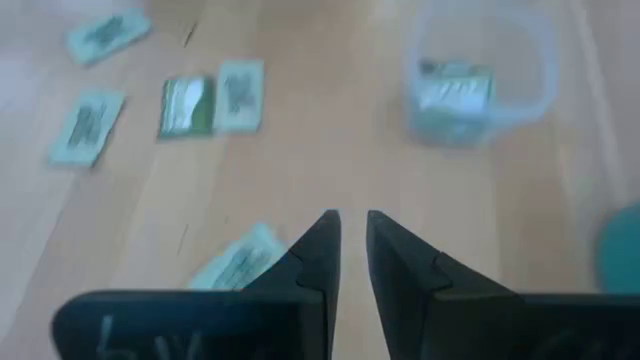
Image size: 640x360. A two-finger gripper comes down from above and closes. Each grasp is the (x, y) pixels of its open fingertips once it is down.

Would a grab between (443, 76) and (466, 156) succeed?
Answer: Yes

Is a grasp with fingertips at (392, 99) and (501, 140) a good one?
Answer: Yes

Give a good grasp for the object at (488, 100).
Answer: [[431, 70], [471, 167]]

